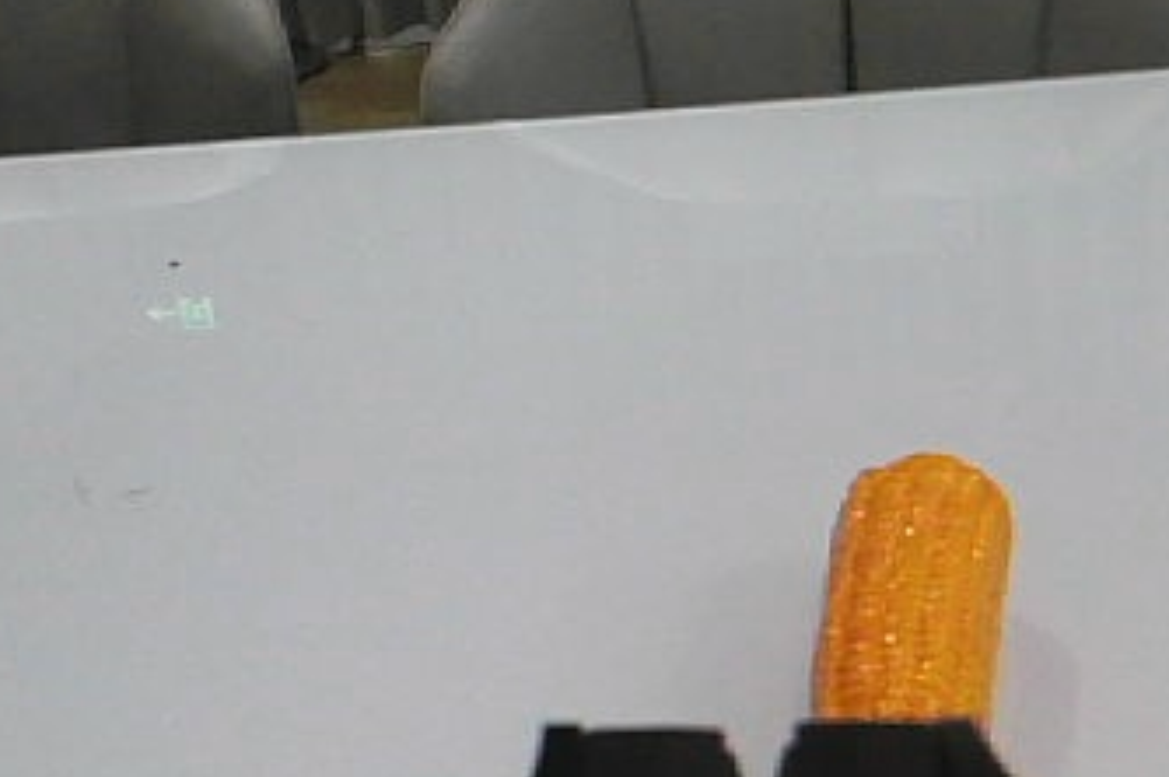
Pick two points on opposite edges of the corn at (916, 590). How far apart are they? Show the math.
True span ≈ 4.3 cm
Opposite edges: (827, 580), (1007, 602)
Apparent span = √((1007 - 827)² + (602 - 580)²) = 181 px
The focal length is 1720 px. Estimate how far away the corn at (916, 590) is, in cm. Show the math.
Depth = focal length · true span / apparent span = 1720 · 4.3 / 181 = 40.9 cm
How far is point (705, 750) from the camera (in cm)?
11.2
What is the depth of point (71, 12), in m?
1.178
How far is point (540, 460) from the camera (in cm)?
55.7
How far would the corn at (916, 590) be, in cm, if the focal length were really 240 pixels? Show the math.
Depth = focal length · true span / apparent span = 240 · 4.3 / 181 = 5.7 cm
